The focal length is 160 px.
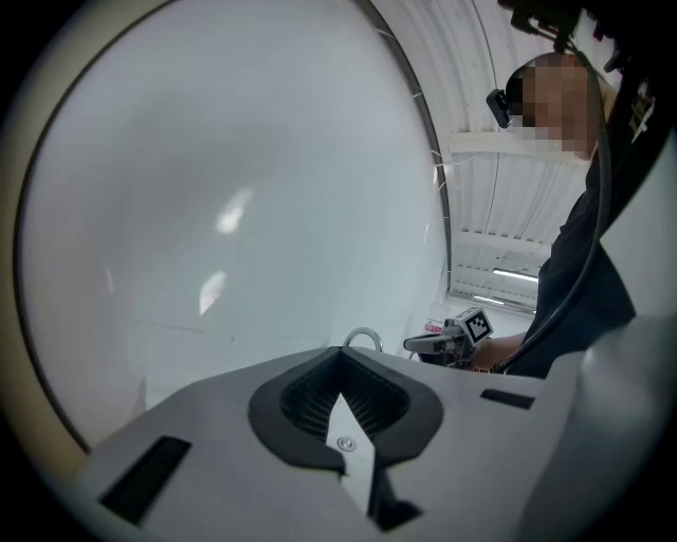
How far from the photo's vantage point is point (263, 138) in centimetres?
27.5

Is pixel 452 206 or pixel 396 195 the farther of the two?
pixel 452 206

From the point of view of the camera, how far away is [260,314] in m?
0.35

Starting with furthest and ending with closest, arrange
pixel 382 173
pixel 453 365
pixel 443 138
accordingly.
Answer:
pixel 443 138 → pixel 382 173 → pixel 453 365

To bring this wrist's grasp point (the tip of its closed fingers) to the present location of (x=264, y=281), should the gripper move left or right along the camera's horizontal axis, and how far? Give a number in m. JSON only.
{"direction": "left", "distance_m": 0.182}

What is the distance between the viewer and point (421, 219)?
48.81 inches

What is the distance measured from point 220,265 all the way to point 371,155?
0.68 meters

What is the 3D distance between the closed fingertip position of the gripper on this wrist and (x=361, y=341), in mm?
717

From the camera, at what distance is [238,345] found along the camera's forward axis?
0.32 metres

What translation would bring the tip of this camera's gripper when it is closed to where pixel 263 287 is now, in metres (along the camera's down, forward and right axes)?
(-0.014, 0.242, -0.185)

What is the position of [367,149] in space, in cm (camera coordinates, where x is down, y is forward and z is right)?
(-49.3, 55.2, 11.5)

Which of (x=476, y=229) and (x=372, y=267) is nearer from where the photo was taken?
(x=372, y=267)

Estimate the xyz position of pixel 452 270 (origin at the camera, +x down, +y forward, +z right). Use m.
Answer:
(-0.006, 4.172, 3.360)

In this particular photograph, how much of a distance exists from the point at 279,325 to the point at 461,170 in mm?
2436

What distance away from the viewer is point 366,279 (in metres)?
0.70

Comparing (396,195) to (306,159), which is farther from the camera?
(396,195)

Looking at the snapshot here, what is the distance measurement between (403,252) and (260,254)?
2.948 feet

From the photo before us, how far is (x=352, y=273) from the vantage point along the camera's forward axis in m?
0.61

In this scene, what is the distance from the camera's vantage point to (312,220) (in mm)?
427

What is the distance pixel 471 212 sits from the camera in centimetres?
204.7

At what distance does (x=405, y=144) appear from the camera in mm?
829

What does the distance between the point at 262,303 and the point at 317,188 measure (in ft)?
1.11

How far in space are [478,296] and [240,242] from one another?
745.0 centimetres

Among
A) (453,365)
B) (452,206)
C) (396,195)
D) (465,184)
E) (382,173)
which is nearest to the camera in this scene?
(453,365)

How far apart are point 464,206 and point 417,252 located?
5.668ft

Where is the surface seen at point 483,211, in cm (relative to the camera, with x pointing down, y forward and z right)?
(-92.6, 188.4, 224.4)

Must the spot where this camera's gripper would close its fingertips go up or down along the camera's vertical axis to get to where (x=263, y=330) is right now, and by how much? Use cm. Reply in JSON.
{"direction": "down", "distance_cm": 9.9}
